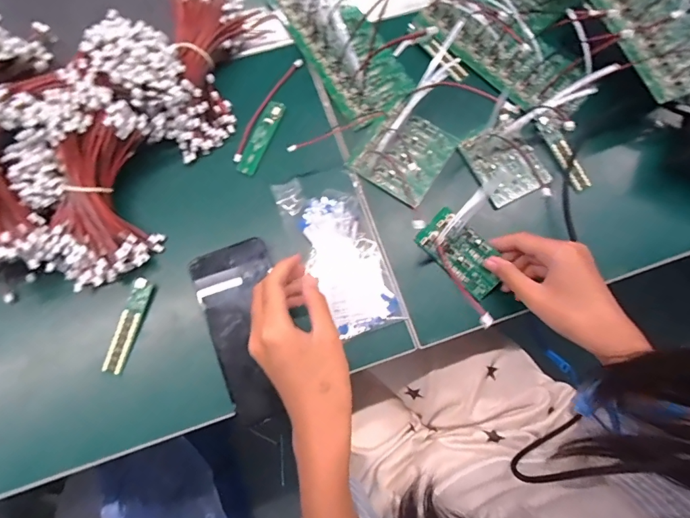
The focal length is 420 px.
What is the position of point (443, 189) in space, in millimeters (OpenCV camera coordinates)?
(106, -75, 449)

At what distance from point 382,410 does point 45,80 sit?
0.477 m

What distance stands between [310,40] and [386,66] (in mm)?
85

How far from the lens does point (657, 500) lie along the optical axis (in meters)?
0.278

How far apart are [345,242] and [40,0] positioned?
0.428 metres

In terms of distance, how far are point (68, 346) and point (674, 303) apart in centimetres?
110.5

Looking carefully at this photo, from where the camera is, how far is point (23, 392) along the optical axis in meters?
0.392

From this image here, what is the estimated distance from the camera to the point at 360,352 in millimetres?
374

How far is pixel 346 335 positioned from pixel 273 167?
0.178 m

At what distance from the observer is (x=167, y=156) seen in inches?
16.09

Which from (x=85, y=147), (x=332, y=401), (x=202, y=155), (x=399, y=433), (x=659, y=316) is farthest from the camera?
(x=659, y=316)

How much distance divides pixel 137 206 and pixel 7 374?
19.6 cm

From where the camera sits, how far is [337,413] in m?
0.288

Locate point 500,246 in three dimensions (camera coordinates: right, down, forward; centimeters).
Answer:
(13.9, -1.1, 37.7)

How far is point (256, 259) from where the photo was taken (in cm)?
38.4

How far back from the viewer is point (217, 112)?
1.353 ft

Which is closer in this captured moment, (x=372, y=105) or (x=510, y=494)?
(x=510, y=494)

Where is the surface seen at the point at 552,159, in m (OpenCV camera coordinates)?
(0.209, -0.100, 0.423)

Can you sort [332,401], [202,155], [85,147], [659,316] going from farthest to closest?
[659,316], [202,155], [85,147], [332,401]

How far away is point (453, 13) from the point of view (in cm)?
44.8

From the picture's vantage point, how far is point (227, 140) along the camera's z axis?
1.378 feet

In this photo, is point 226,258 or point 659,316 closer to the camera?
point 226,258

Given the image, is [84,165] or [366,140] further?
[366,140]
